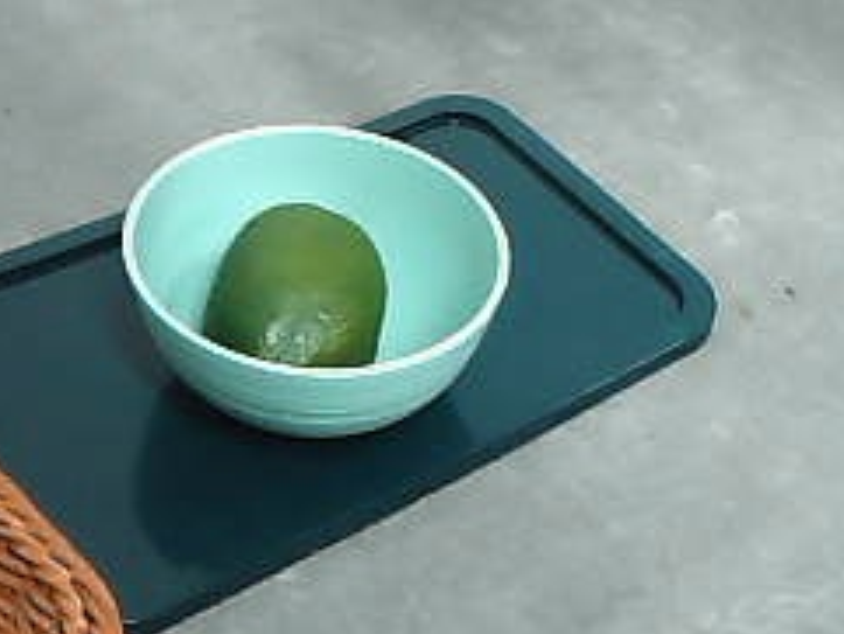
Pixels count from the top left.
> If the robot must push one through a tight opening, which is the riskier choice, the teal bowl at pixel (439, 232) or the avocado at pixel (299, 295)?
the teal bowl
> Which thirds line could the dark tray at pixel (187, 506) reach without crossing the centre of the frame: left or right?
left
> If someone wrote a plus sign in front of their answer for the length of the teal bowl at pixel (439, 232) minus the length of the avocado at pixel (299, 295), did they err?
no
